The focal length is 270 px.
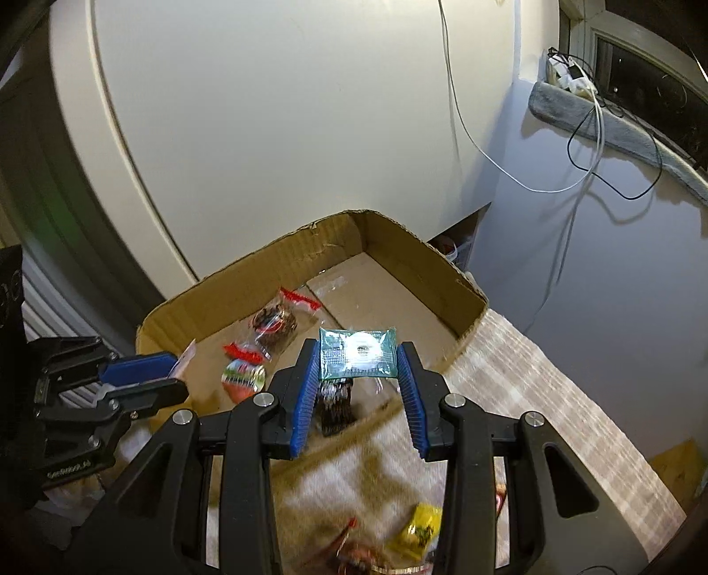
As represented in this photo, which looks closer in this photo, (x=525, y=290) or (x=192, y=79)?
(x=192, y=79)

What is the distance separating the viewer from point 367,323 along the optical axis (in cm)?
24.7

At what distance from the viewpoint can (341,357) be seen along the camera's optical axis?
0.12 metres

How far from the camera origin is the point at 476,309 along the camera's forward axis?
19.3cm

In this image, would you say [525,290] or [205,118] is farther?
[525,290]

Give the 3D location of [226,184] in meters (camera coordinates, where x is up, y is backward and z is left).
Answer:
(0.091, -0.228, 0.123)

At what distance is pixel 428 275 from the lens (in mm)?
238

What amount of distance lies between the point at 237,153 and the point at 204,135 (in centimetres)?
3.9

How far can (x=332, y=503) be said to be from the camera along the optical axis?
5.83 inches

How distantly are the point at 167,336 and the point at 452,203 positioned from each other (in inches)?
19.89

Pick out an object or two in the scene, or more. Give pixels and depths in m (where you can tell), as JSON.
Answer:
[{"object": "teal square foil packet", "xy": [359, 353], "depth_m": 0.122}, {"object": "yellow wrapper", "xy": [418, 529]}, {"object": "checked tablecloth", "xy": [544, 385], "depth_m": 0.188}]

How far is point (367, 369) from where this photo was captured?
0.389 ft

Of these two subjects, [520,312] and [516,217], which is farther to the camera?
[520,312]

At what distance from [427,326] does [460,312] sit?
0.121ft

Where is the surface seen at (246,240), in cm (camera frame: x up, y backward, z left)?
(4.3, -28.1, 11.9)

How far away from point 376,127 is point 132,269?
394 millimetres

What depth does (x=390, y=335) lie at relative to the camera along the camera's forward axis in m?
0.13

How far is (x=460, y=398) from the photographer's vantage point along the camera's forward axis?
7.7 cm
